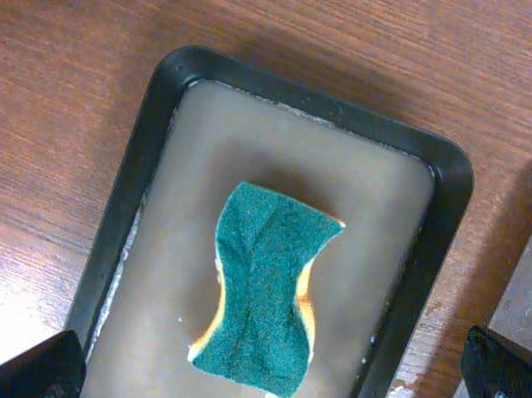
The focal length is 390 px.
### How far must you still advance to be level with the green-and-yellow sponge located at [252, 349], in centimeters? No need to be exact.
10 centimetres.

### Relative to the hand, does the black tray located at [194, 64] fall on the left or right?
Left.

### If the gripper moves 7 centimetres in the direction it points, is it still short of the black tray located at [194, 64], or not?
Yes.

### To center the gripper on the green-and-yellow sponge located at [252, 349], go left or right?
Left.

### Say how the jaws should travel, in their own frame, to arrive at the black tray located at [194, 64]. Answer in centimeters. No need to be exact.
Go 5 centimetres to the left, 5 centimetres up and 17 centimetres forward.

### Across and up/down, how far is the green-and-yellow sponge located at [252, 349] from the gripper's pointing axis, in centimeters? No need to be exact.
Left 1 centimetre, down 10 centimetres.

